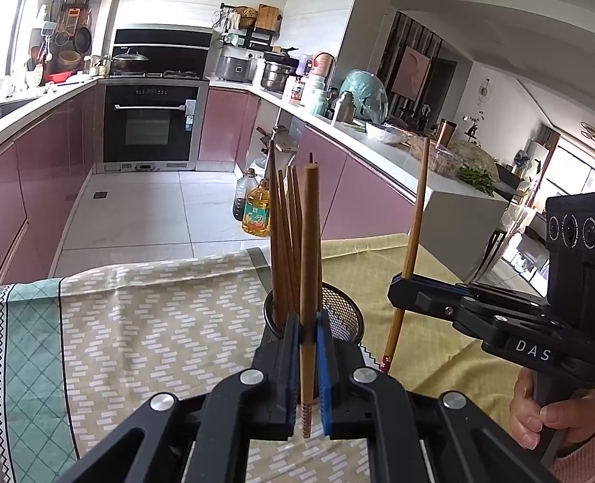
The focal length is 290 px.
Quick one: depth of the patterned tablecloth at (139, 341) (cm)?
about 26.6 centimetres
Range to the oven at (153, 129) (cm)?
about 196.3 centimetres
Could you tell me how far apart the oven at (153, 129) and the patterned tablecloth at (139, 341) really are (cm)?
about 218.9 centimetres
